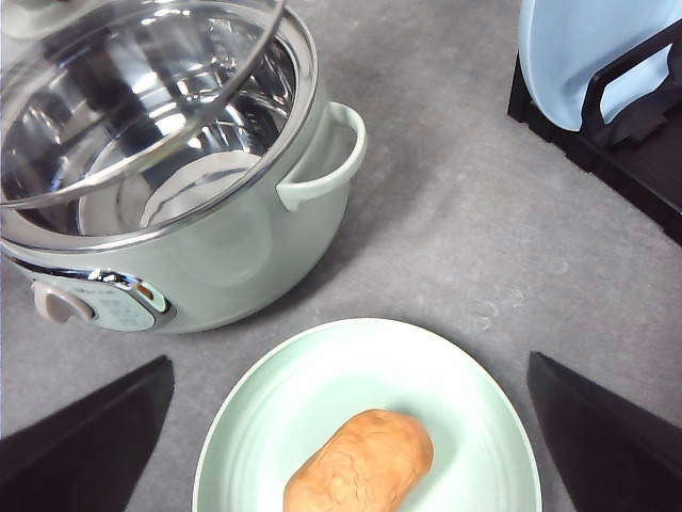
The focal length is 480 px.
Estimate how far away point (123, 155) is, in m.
0.415
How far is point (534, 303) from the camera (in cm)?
34.6
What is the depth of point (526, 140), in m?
0.421
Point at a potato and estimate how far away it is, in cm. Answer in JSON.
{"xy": [361, 464], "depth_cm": 25.5}
